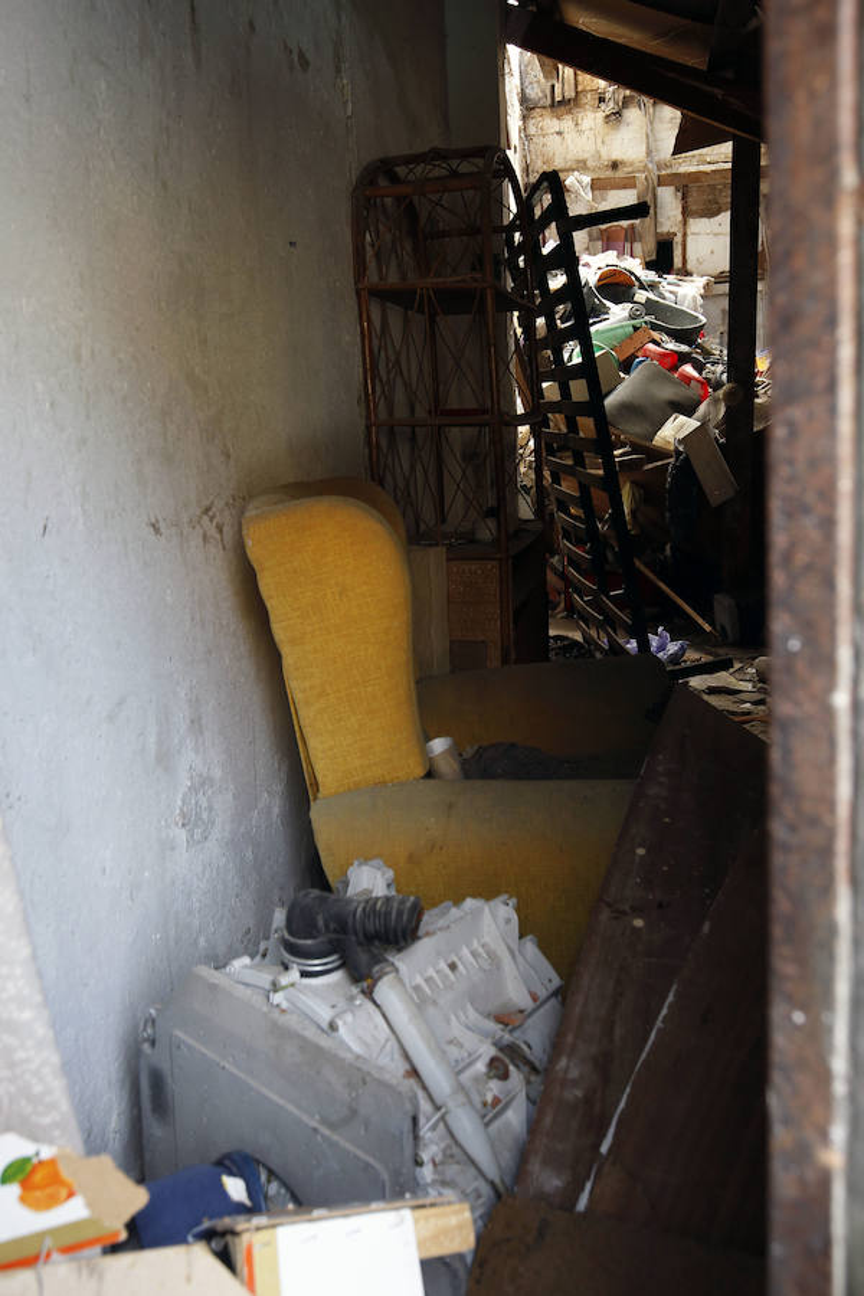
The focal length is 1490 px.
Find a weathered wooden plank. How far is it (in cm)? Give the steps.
Location: (644, 930)
Endpoints: (545, 1198), (722, 714)
Size in pixels = √((722 − 545)² + (1198 − 714)²) = 515 px
Real size ≈ 88.0 cm
Depth = focal length × real size / size in pixels = 1490 × 88.0 / 515 = 254.6 cm
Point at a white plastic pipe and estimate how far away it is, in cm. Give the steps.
Location: (438, 1074)
Endpoints: (383, 974), (501, 1193)
Size in pixels = √((501 − 383)² + (1193 − 974)²) = 249 px
Real size ≈ 42.0 cm
Depth = focal length × real size / size in pixels = 1490 × 42.0 / 249 = 251.3 cm
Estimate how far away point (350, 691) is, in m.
3.016
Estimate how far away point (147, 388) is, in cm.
274.9
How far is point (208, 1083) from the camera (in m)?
2.531
